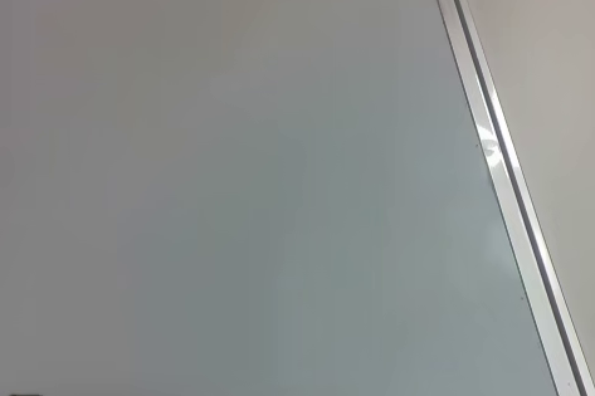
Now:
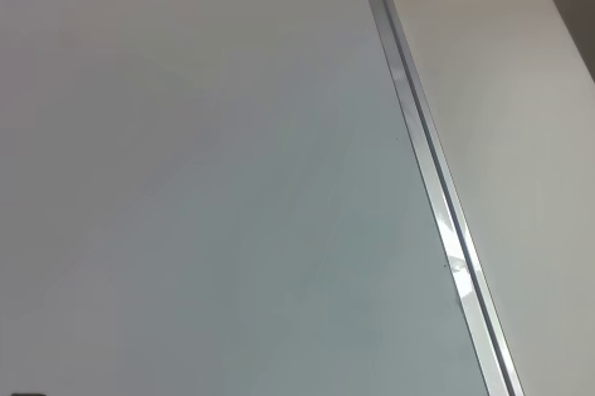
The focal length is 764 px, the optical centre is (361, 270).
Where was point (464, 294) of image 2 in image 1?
[498, 179]
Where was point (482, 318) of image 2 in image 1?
[517, 207]
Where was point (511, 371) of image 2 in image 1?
[548, 263]
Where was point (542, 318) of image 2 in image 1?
[582, 209]
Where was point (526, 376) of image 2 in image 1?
[564, 268]
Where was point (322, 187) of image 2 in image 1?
[351, 73]
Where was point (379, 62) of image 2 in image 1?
out of view
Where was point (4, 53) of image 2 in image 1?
out of view
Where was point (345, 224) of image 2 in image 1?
[375, 112]
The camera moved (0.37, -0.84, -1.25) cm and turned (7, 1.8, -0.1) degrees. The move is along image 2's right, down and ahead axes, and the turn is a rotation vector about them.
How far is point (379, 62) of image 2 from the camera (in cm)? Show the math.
In image 1: out of view, so can't triangulate
Depth by eye ~ 55.6 cm
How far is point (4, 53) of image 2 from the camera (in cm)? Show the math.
In image 1: out of view, so can't triangulate
Depth by eye ~ 55.8 cm
